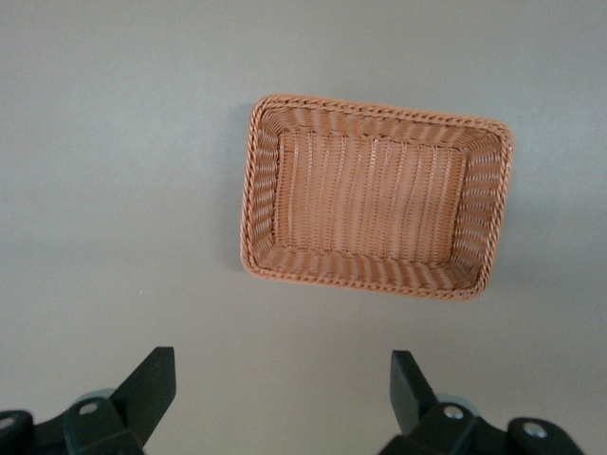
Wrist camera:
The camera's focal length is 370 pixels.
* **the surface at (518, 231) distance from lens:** 56 centimetres
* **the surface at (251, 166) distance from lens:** 49 centimetres
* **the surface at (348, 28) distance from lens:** 51 centimetres
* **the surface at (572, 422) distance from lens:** 61 centimetres
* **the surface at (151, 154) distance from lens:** 54 centimetres
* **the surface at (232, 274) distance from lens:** 58 centimetres
